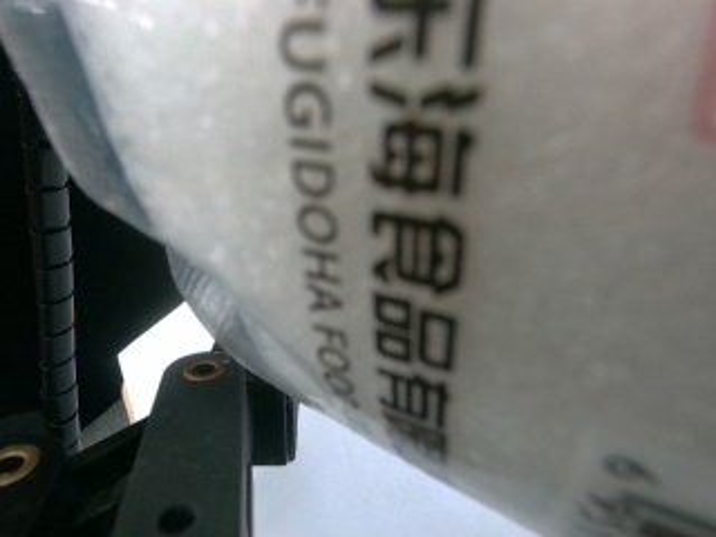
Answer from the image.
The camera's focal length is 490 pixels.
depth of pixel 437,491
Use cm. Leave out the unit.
22.3

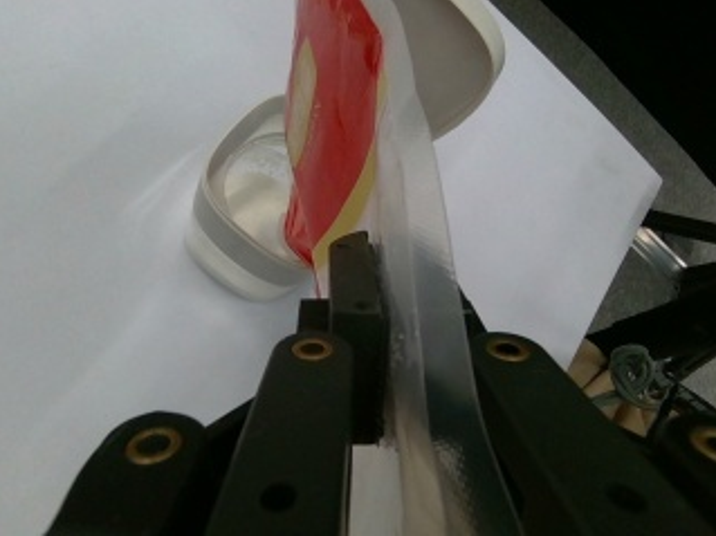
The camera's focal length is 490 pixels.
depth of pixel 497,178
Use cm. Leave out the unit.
39.4

